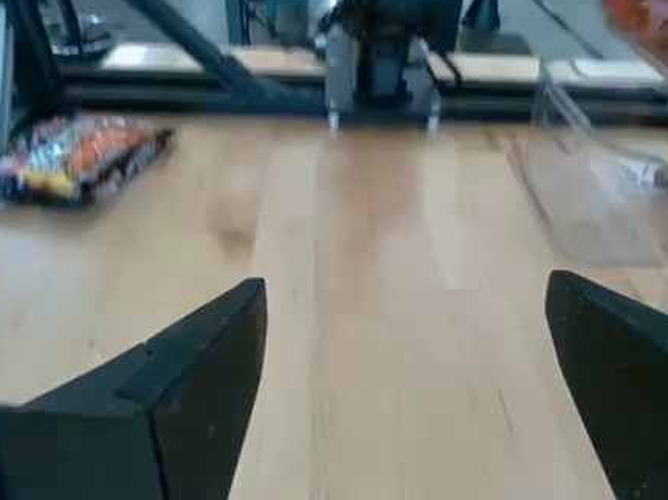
1. How much more forward travel do the fingers need to be level with the packet located at (67, 166) in millimetres? No need to be exact.
286
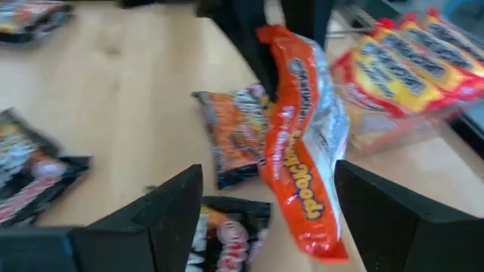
2. How much more forward travel do the fingers need to be level with the orange-backed packet located at (306, 135) in millimetres? No need to be exact.
31
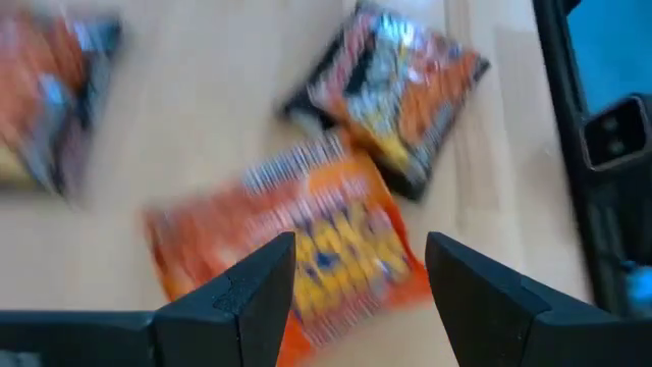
3. How much more forward travel do the fingers need to be level with the orange Spicy Chicken packet in millimetres? No need to be exact.
71
